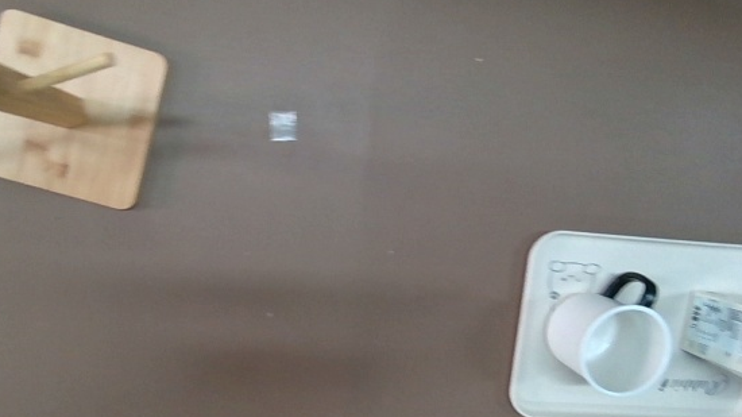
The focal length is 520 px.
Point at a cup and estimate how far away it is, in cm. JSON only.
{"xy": [618, 343], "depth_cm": 60.5}
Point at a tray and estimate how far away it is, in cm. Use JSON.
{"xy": [699, 393], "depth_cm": 62.4}
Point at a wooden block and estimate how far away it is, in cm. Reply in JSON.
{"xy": [93, 161], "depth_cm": 52.7}
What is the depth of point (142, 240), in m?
0.55
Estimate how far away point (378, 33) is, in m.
0.53
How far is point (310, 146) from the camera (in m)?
0.55
